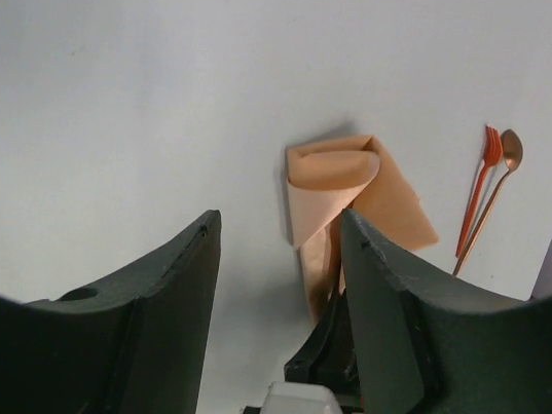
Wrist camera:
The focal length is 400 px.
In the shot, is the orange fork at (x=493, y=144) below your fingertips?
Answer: no
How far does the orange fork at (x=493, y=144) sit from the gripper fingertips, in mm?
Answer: approx. 401 mm
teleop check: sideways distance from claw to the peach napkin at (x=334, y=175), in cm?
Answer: right 4.2 cm
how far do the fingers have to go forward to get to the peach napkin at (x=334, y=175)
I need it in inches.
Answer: approx. 3.8 in
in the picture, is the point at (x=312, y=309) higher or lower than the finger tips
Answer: lower
